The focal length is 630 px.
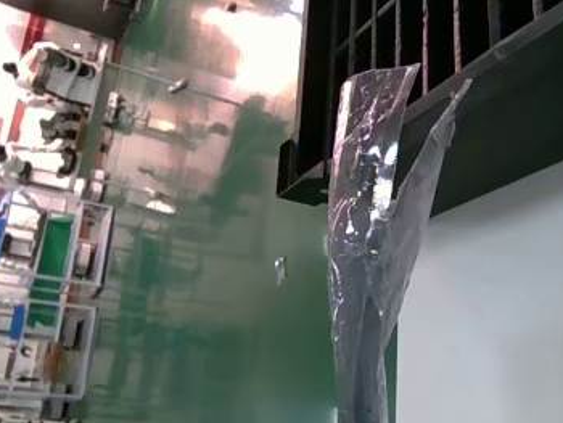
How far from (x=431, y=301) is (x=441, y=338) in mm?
42

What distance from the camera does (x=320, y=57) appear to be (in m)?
0.673

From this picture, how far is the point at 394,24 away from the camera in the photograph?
1.899 ft

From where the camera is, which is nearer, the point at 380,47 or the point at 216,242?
the point at 380,47

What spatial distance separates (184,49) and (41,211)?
7.466 feet

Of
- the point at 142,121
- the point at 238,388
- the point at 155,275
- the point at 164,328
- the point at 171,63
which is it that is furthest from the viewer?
the point at 142,121

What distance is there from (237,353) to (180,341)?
0.938 meters

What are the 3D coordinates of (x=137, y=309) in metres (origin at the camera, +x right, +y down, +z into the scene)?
(-1.158, 0.796, 5.178)

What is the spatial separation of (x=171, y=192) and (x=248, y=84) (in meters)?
1.482

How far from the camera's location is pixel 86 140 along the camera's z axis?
4804 millimetres

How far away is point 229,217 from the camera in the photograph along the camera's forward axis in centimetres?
368.6

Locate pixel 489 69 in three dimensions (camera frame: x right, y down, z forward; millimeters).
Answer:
(133, -91, 398)

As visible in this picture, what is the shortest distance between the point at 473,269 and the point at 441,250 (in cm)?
5.4

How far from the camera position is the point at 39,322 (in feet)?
20.504

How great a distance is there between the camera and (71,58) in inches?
178.96

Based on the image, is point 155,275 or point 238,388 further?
point 155,275

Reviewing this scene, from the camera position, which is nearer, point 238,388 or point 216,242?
point 238,388

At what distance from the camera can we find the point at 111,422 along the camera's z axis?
5.113 meters

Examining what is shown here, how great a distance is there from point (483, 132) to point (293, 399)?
225.4 cm

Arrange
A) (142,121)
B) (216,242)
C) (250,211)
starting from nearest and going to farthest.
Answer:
(250,211) → (216,242) → (142,121)

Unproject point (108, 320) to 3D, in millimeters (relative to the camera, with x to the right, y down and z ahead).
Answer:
(-1637, 1043, 6097)

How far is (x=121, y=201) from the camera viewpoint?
664.8cm

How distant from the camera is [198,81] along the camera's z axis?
478.2 centimetres
